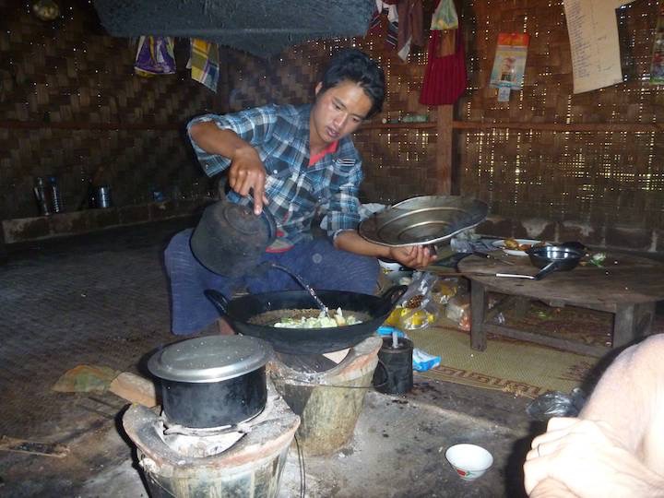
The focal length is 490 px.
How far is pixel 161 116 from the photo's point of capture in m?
7.32

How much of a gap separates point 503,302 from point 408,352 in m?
1.15

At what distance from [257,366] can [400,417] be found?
1.02 metres

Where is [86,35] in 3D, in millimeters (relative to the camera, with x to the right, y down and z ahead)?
(-3183, -2765, 6336)

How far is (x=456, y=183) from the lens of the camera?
5.61 m

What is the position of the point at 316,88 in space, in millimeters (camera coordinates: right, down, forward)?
(-72, -763, 2320)

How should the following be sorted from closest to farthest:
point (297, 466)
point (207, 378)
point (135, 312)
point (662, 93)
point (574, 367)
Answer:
point (207, 378) < point (297, 466) < point (574, 367) < point (135, 312) < point (662, 93)

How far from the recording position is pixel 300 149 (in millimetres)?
2422

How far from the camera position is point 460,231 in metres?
1.81

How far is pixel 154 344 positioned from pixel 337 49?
458 cm

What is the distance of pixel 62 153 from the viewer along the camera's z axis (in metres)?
6.29

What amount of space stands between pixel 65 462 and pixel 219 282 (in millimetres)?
936

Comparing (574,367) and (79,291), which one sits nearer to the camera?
(574,367)

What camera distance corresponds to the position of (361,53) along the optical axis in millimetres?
2176

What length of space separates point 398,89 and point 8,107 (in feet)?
15.1

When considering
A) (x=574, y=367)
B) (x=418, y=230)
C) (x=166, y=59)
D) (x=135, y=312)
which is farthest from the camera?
(x=166, y=59)

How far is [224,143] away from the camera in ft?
6.15

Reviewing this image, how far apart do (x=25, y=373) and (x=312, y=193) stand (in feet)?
6.05

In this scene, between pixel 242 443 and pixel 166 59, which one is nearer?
pixel 242 443

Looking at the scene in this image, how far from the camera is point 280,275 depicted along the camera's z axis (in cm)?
246

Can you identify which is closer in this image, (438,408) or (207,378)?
(207,378)

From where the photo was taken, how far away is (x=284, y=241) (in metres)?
2.52

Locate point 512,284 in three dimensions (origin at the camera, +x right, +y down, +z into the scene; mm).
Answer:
(944, 186, 2562)
